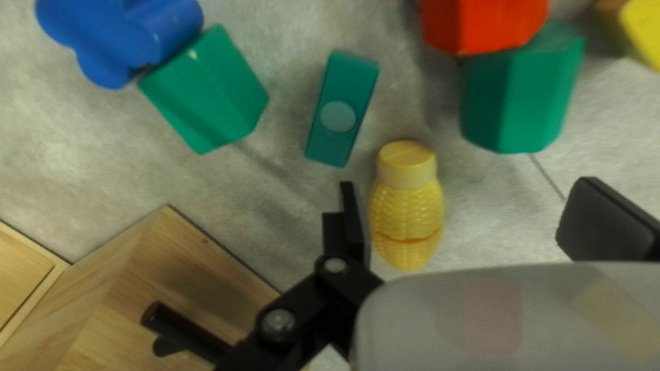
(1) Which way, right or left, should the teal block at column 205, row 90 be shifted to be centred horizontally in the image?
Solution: right
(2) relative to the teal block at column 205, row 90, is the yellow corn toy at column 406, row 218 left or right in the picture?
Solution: right
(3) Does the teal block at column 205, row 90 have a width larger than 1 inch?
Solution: yep
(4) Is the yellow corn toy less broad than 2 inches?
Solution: yep
